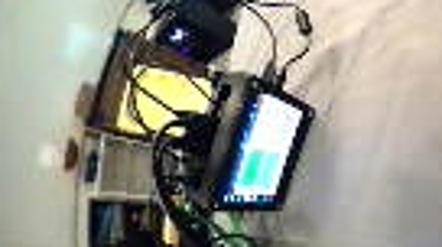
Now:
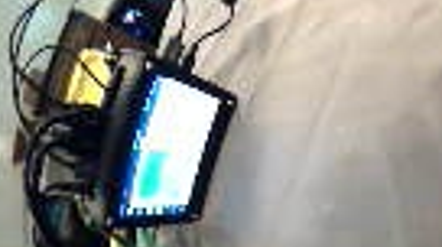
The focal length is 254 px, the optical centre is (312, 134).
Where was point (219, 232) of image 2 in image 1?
[299, 218]
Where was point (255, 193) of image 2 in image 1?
[332, 187]
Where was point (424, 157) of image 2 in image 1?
out of view
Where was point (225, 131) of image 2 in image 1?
[305, 136]
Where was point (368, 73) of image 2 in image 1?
[422, 89]
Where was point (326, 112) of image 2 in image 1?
[390, 120]
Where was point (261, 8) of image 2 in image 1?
[329, 36]
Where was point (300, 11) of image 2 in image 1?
[362, 39]
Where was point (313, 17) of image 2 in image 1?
[373, 44]
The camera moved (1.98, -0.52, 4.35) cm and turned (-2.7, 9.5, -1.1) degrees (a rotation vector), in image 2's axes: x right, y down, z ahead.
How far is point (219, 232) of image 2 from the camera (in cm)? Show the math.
Same point in image 1: (299, 218)
Lens distortion: too large to triangulate
Depth: about 17.7 cm
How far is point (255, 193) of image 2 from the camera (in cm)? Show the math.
Same point in image 1: (332, 187)
Lens distortion: small
Without the rotation = (332, 187) rotated by (2.7, -9.5, 1.1) degrees = (289, 175)
Disparity in x = 289 - 255 = 34 px
Pixels from centre = 289 - 312 = -23 px
Depth = (focal length * move right - pixels from centre * move ahead) / disparity = (254 * 1.98 - (-23) * 4.35) / 34 = (502.92 - (-100.05)) / 34 = 602.97 / 34 = 17.7 cm
